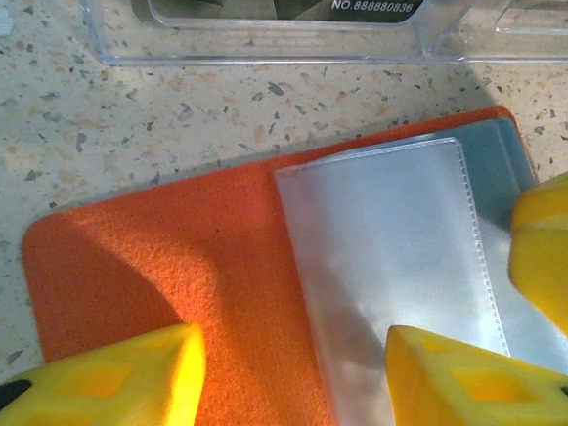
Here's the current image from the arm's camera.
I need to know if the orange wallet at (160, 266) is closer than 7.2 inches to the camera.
Yep
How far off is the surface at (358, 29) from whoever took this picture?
4.7 inches
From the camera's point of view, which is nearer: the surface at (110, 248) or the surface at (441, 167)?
The surface at (110, 248)
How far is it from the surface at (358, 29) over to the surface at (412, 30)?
0.8 inches
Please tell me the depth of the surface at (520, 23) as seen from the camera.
5.4 inches
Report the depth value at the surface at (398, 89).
4.8 inches
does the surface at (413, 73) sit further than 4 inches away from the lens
Yep
